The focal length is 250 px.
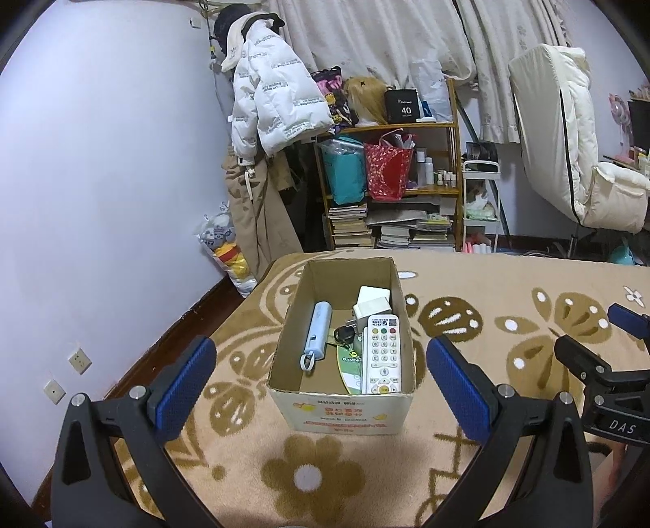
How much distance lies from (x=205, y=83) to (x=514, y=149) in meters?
1.786

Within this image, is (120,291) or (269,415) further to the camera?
(120,291)

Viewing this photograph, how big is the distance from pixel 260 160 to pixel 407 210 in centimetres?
75.4

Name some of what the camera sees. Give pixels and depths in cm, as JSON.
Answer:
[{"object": "black key fob", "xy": [344, 335], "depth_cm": 36.2}, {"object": "round green card", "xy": [350, 368], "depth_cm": 32.9}, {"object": "white square charger block", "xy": [372, 304], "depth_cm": 33.7}, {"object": "open brown cardboard box", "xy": [345, 400], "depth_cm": 20.2}]

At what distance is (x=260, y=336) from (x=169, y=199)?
93.6 centimetres

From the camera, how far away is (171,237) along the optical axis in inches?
40.83

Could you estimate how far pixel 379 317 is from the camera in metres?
0.320

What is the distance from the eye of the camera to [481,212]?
3.274ft

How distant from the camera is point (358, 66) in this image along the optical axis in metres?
0.966

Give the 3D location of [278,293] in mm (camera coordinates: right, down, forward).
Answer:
(-99, 64, 567)

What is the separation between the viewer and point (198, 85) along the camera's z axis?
1.009 m

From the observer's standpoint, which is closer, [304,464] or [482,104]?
[304,464]

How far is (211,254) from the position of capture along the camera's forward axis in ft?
3.873

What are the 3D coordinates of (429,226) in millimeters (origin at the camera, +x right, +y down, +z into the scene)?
(533, -196, 1150)

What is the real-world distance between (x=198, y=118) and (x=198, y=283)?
2.952 feet

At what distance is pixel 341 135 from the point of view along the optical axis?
104.7 cm

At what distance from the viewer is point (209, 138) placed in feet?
3.822

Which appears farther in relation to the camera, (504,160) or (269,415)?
(504,160)
